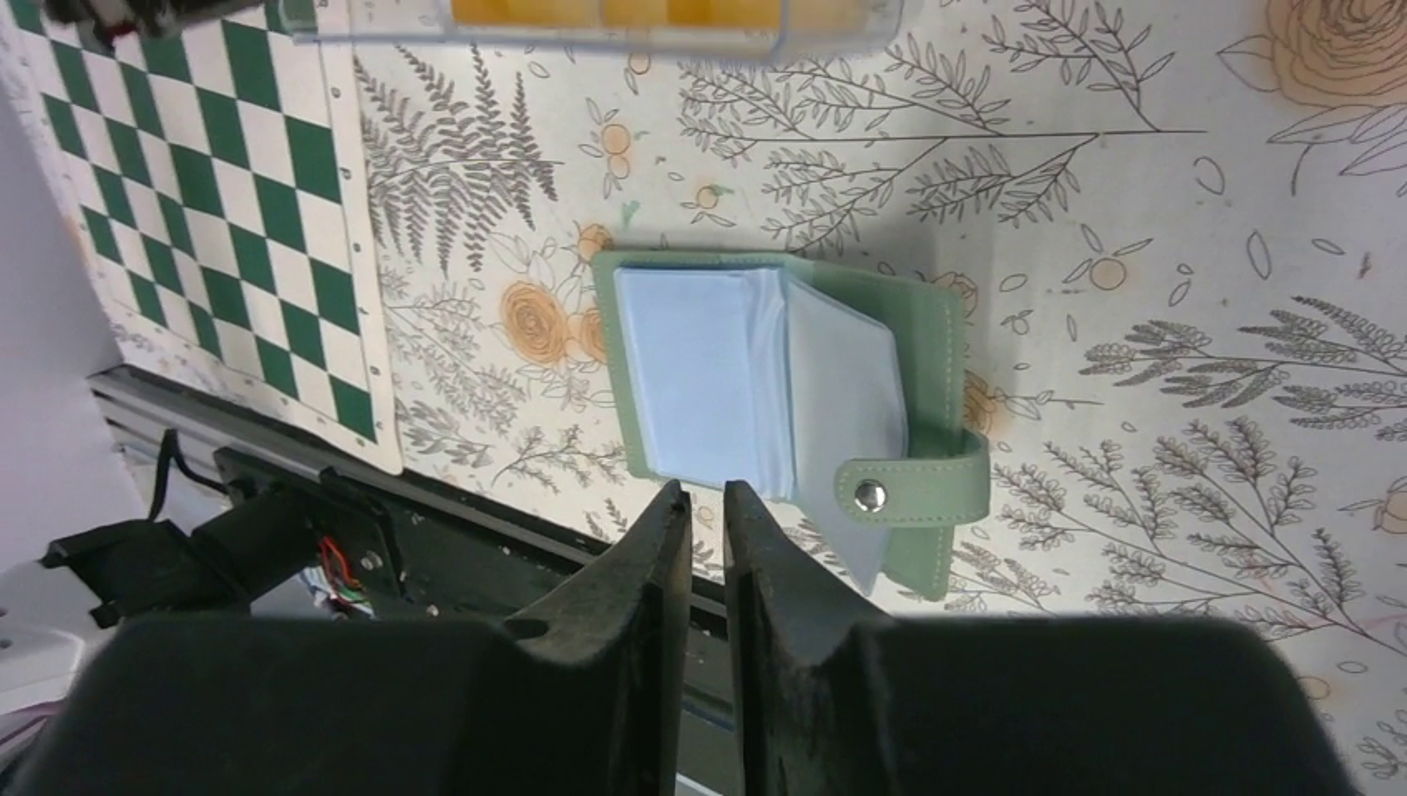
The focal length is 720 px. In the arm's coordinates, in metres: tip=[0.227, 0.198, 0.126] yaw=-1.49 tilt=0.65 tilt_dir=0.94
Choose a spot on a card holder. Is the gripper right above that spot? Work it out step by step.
Card holder: pixel (911, 496)
Where the gripper would land: (857, 351)
Offset right in the image: about 0.026 m
Offset up in the image: about -0.032 m
Image right, in the arm's axes = (cos(yaw), sin(yaw)) = (cos(-1.49), sin(-1.49)) = (0.081, -0.997)
Image up, in the arm's axes = (-sin(yaw), cos(yaw)) = (0.997, 0.081)
Move = offset right * image right + offset up * image up = 0.026 * (0.081, -0.997) + (-0.032) * (0.997, 0.081) = (-0.030, -0.029) m
Target = tip + move = (0.227, 0.198) + (-0.030, -0.029) = (0.197, 0.169) m
Distance to move = sqrt((-0.030)^2 + (-0.029)^2) = 0.042 m
Lined up (within 0.02 m)? 0.042 >= 0.02, so no
